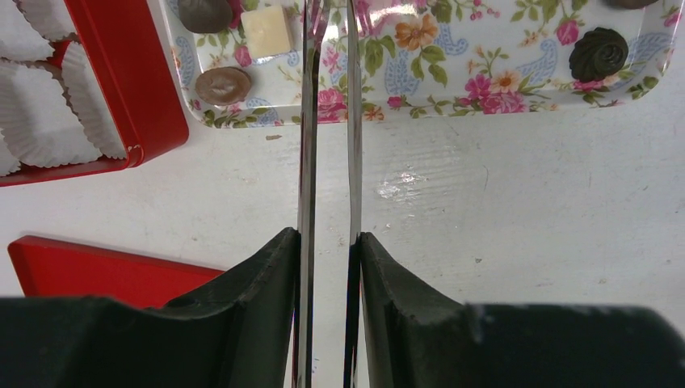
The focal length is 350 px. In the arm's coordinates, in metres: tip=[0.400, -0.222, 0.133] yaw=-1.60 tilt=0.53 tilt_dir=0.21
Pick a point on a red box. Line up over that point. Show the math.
Red box: pixel (115, 24)
Spot straight below the gripper: (357, 163)
Offset right in the image ≈ -0.143 m
Offset up in the image ≈ 0.091 m
Image right, in the arm's axes = (cos(yaw), sin(yaw)) = (cos(-1.60), sin(-1.60)) = (-0.029, -1.000)
Image up, in the arm's axes = (-sin(yaw), cos(yaw)) = (1.000, -0.029)
Move = offset right × image right + offset up × image up = -0.143 × (-0.029, -1.000) + 0.091 × (1.000, -0.029) = (0.095, 0.140) m
New position = tip + move = (0.400, -0.222) + (0.095, 0.140) = (0.495, -0.082) m
Distance to move = √(0.095² + 0.140²) = 0.169 m
Lined up to begin with (within 0.02 m)? 0.169 ≥ 0.02, so no
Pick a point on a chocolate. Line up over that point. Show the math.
Chocolate: pixel (598, 58)
Spot straight below the gripper: (357, 163)
Offset right in the image ≈ 0.137 m
Offset up in the image ≈ 0.073 m
Image right, in the arm's axes = (cos(yaw), sin(yaw)) = (cos(-1.60), sin(-1.60)) = (-0.029, -1.000)
Image up, in the arm's axes = (-sin(yaw), cos(yaw)) = (1.000, -0.029)
Move = offset right × image right + offset up × image up = 0.137 × (-0.029, -1.000) + 0.073 × (1.000, -0.029) = (0.069, -0.139) m
New position = tip + move = (0.400, -0.222) + (0.069, -0.139) = (0.469, -0.361) m
Distance to move = √(0.069² + (-0.139)²) = 0.155 m
Lined up to begin with (within 0.02 m)? 0.155 ≥ 0.02, so no
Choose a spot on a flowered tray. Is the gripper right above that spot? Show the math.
Flowered tray: pixel (464, 56)
Spot straight below the gripper: (357, 163)
Offset right in the image ≈ 0.067 m
Offset up in the image ≈ 0.073 m
Image right, in the arm's axes = (cos(yaw), sin(yaw)) = (cos(-1.60), sin(-1.60)) = (-0.029, -1.000)
Image up, in the arm's axes = (-sin(yaw), cos(yaw)) = (1.000, -0.029)
Move = offset right × image right + offset up × image up = 0.067 × (-0.029, -1.000) + 0.073 × (1.000, -0.029) = (0.071, -0.069) m
New position = tip + move = (0.400, -0.222) + (0.071, -0.069) = (0.471, -0.291) m
Distance to move = √(0.071² + (-0.069)²) = 0.099 m
Lined up (within 0.02 m)? 0.099 ≥ 0.02, so no
